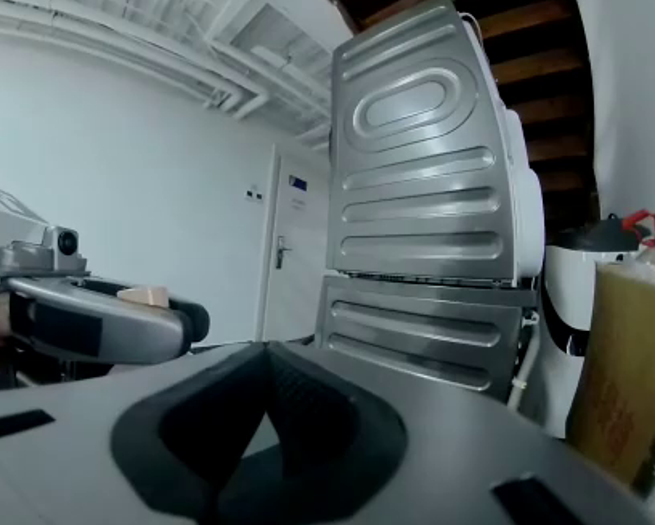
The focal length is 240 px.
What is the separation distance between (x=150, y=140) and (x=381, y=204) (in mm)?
1759

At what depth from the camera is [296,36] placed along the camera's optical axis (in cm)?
133.0

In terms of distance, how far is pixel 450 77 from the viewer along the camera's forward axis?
485 mm

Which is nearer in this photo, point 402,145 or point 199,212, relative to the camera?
point 402,145

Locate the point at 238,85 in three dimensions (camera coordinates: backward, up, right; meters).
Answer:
(-1.533, 1.412, -0.666)

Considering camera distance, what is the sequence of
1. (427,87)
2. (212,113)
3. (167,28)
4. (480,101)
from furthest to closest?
(212,113) > (167,28) > (427,87) > (480,101)

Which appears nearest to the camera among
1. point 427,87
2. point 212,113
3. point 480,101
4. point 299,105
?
point 480,101

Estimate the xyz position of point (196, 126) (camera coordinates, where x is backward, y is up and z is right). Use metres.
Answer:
(-1.596, 1.117, -1.050)

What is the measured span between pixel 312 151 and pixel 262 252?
52.54 inches

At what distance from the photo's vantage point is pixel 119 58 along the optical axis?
0.936 metres

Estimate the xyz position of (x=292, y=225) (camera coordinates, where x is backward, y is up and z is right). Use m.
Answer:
(-2.423, 0.371, -0.344)

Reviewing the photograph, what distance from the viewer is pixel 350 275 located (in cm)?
67.8

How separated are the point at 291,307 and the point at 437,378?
2.069 metres

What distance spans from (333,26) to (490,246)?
1568 mm

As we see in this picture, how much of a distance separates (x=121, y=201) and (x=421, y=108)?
179.3 centimetres

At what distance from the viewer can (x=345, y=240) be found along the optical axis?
0.673 meters

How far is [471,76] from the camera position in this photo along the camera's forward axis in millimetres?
455

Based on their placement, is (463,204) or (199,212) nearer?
(463,204)

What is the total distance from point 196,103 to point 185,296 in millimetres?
1632

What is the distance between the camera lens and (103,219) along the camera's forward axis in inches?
45.93

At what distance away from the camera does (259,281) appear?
7.157 ft

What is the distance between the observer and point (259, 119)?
205.9 centimetres

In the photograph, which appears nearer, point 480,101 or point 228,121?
point 480,101
